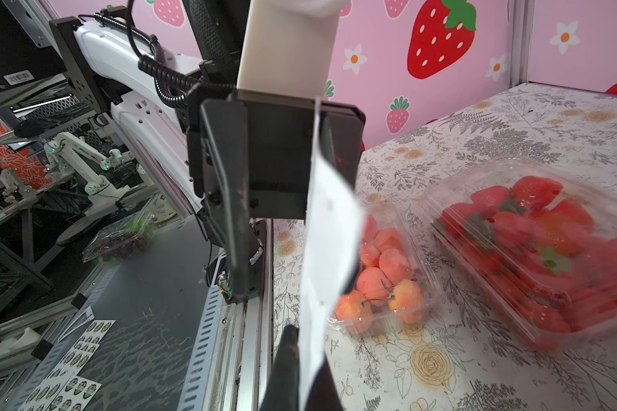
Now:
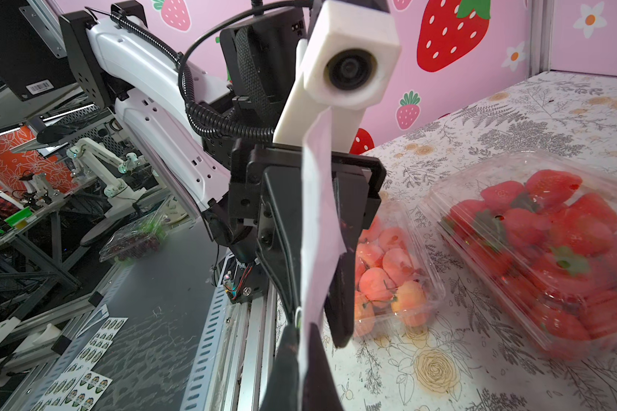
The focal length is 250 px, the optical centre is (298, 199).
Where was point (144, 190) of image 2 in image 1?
[128, 188]
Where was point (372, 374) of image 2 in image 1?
[371, 369]
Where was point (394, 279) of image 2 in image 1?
[391, 278]
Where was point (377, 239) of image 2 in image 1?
[373, 240]
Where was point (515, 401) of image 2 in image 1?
[504, 390]
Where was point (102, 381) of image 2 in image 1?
[90, 386]
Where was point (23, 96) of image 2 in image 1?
[1, 87]
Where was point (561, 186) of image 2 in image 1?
[544, 191]
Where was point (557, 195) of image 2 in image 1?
[541, 200]
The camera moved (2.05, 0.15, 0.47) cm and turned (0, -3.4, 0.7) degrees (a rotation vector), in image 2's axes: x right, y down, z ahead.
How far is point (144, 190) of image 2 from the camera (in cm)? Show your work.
In image 1: (128, 188)
Lens distortion: small
With the camera's turn undone = (128, 188) rotated by (0, 3.4, -0.7) degrees = (149, 190)
Disparity in x = 149 - 144 = 5 px, too small to triangulate
Depth by eye: about 130.1 cm
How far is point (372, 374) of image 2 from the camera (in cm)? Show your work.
In image 1: (371, 369)
Lens distortion: small, but non-square pixels can throw off triangulation
Depth by eye: about 27.1 cm
